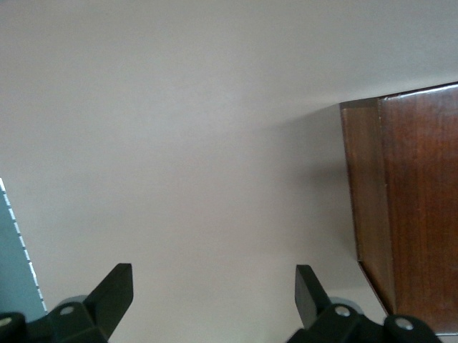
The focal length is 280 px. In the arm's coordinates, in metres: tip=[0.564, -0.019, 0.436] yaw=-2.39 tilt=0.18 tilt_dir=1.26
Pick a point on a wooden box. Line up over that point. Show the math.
Wooden box: at (401, 136)
Spot straight below the gripper: (259, 167)
Error right in the image ≈ 0.189 m
Error up in the image ≈ 0.074 m
Image right, in the arm's axes = (cos(yaw), sin(yaw)) = (cos(-2.39), sin(-2.39)) = (-0.731, -0.683)
Image up, in the arm's axes = (-sin(yaw), cos(yaw)) = (0.683, -0.731)
Move = error right × image right + error up × image up = 0.189 × (-0.731, -0.683) + 0.074 × (0.683, -0.731) = (-0.088, -0.183) m
Goal = tip + move = (0.564, -0.019) + (-0.088, -0.183) = (0.476, -0.202) m
Distance to move = √((-0.088)² + (-0.183)²) = 0.203 m
Lined up before the move (within 0.02 m)? 0.203 ≥ 0.02, so no
